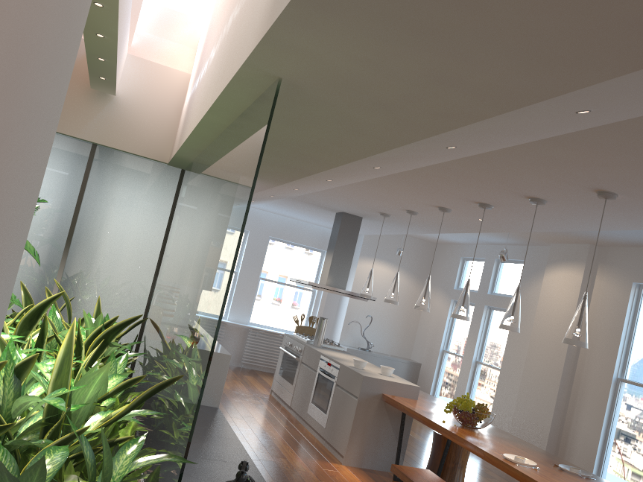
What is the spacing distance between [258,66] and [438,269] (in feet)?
28.4

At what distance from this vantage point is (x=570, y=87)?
1960 millimetres

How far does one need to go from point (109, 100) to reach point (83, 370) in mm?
3232

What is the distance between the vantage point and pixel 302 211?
369 inches

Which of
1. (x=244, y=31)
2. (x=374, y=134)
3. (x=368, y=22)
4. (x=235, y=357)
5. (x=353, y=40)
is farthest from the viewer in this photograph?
(x=235, y=357)

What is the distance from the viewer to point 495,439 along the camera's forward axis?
4.98 meters

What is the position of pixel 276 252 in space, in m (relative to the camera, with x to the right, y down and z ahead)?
(-0.74, 0.20, 10.94)

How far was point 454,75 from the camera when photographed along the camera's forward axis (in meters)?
2.10

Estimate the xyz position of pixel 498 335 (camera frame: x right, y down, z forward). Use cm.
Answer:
(242, 129, 895)

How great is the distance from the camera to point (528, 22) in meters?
1.63

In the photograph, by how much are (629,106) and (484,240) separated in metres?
6.84

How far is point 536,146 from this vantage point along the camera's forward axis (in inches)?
139

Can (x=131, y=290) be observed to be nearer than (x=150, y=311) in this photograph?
No

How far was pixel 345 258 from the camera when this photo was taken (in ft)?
27.3

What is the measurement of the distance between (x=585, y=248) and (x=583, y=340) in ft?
12.0

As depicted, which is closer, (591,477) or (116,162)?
(591,477)

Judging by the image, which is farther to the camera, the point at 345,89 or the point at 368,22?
the point at 345,89

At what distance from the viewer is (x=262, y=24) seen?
2.27m

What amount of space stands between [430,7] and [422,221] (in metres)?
5.87

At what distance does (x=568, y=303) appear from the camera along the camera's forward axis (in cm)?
740

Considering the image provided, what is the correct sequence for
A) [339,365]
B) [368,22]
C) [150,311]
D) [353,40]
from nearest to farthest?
1. [368,22]
2. [353,40]
3. [150,311]
4. [339,365]

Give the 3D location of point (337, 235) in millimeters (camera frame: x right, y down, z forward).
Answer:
(207, -74, 8309)

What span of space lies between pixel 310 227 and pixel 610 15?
9521mm
